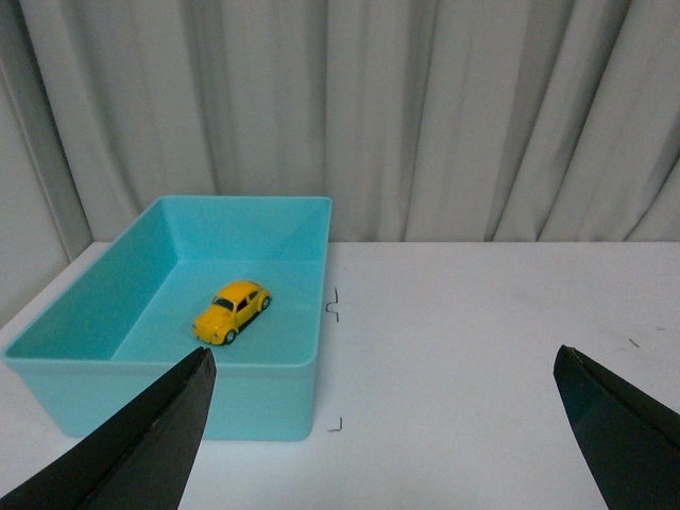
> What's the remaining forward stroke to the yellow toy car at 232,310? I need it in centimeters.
28.9
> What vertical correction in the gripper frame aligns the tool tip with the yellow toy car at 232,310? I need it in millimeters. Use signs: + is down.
204
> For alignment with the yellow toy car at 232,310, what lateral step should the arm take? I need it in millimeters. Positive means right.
-123
